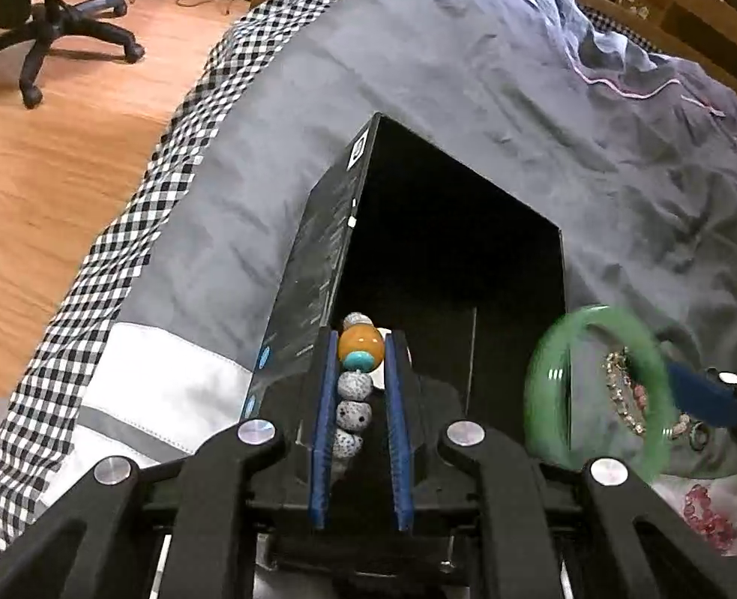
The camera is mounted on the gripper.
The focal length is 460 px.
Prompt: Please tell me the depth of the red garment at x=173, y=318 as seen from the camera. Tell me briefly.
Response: I don't see a red garment.

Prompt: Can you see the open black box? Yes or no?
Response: Yes.

